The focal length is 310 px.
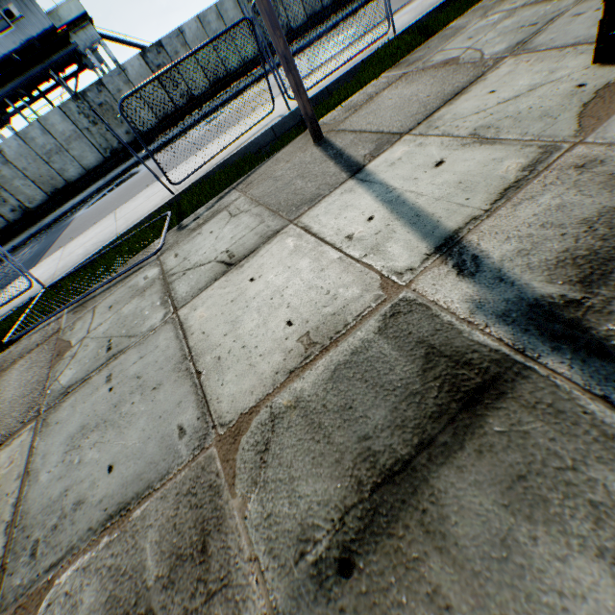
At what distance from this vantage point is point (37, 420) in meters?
3.64

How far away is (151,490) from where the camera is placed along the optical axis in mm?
2299

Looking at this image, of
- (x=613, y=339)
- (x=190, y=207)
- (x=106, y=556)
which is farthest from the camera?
(x=190, y=207)

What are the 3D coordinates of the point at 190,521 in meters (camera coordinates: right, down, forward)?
(-0.76, 1.40, 2.01)

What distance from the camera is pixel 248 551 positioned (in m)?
1.75

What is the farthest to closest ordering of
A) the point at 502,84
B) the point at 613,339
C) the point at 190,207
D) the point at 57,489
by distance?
the point at 190,207 > the point at 502,84 > the point at 57,489 > the point at 613,339

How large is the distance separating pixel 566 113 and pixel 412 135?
1.66 m

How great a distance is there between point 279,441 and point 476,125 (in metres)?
4.09

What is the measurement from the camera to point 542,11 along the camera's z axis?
506 cm

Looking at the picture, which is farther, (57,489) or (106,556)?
(57,489)

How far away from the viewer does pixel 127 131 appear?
1719cm

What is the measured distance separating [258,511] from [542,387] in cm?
177

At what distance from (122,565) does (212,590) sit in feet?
2.54

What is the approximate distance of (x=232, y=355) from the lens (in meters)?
2.89

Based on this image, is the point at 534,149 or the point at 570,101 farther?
the point at 570,101

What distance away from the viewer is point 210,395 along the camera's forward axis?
2.67 metres

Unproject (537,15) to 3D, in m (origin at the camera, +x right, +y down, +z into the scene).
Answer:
(3.75, -4.76, 5.02)

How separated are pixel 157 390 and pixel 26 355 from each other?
3826mm

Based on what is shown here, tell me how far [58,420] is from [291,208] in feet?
12.6

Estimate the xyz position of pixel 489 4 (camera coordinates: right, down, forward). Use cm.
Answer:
(391, -651, 660)

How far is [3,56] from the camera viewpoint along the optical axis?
16141 millimetres

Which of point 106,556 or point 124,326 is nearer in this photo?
point 106,556

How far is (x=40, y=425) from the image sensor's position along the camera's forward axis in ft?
11.6
